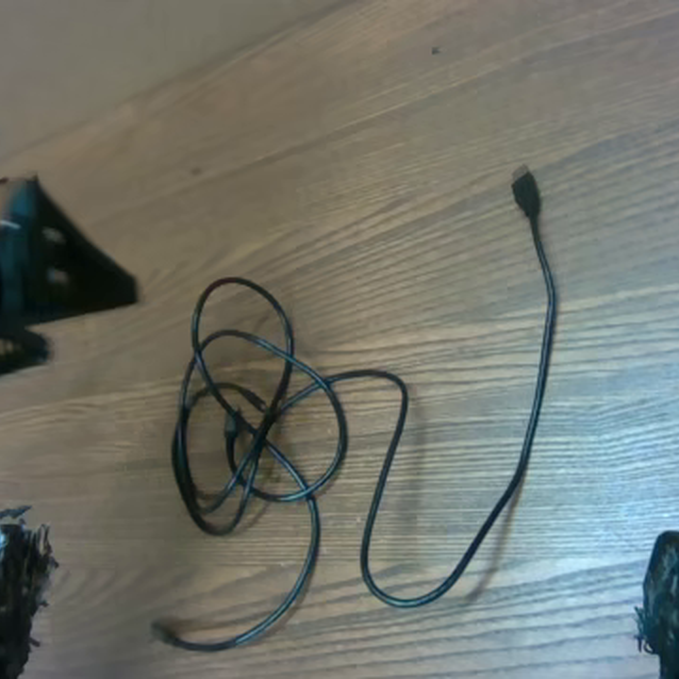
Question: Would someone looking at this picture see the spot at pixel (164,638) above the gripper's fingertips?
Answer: No.

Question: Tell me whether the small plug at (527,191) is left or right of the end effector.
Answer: For the small plug at (527,191), it's right.

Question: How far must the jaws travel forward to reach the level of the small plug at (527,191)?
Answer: It's 38.7 centimeters.

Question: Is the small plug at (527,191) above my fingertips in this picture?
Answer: Yes.

